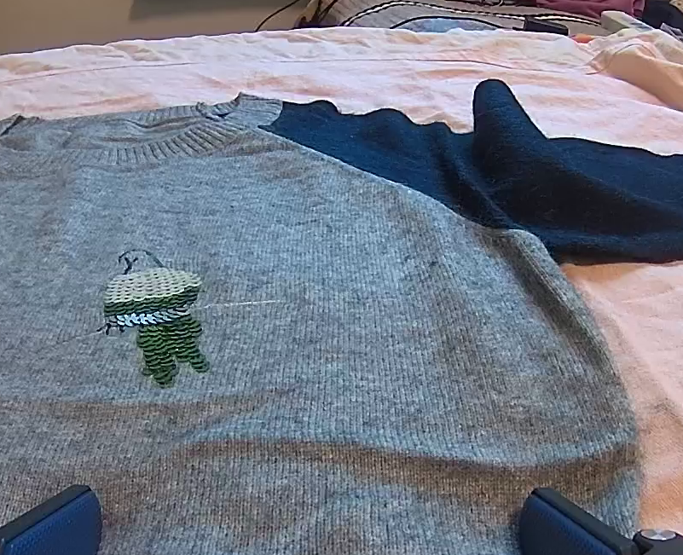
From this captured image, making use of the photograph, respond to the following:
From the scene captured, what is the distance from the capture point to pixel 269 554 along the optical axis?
12.6 cm

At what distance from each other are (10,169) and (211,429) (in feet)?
0.781

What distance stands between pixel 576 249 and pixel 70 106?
1.177ft

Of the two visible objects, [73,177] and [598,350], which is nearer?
[598,350]

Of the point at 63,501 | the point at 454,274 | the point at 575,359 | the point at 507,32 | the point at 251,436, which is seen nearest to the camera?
the point at 63,501

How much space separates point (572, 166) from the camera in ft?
0.850

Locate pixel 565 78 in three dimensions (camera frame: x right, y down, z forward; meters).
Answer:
(0.186, -0.168, 0.489)

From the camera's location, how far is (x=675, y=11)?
1.224m

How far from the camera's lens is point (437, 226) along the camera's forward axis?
24.2 cm

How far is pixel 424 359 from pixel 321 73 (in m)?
0.337

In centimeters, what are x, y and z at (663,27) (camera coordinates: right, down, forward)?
(63.9, -51.1, 108.1)

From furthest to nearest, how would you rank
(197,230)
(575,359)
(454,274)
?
(197,230)
(454,274)
(575,359)

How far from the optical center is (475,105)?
1.027 ft

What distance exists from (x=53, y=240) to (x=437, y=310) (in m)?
0.156

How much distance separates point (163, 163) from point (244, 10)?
1.126 meters

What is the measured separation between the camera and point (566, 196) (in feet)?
0.824

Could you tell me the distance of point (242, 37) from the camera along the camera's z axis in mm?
610

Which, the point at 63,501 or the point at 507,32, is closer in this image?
the point at 63,501

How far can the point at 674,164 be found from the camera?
323 mm

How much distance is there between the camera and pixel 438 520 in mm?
135

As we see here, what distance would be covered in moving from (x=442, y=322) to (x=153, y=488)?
0.102 m

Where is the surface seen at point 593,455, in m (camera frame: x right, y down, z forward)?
(0.065, 0.044, 0.149)

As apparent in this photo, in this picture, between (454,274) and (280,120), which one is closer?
(454,274)
